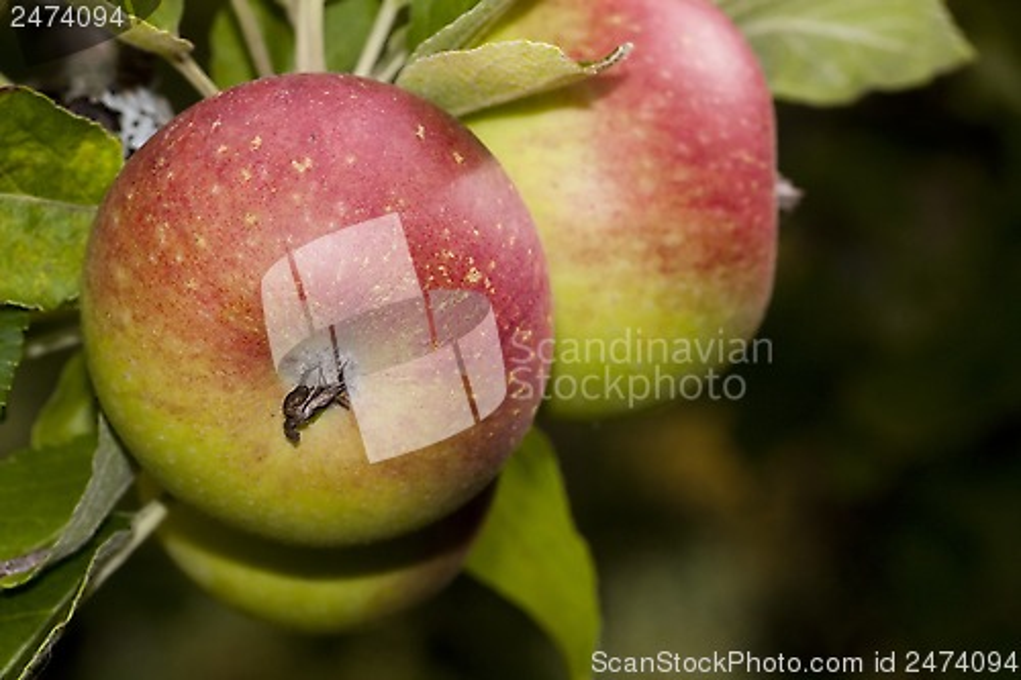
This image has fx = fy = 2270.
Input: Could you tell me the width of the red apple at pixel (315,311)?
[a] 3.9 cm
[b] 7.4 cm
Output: b
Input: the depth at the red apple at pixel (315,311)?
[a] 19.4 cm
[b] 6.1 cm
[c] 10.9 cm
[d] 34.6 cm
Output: d
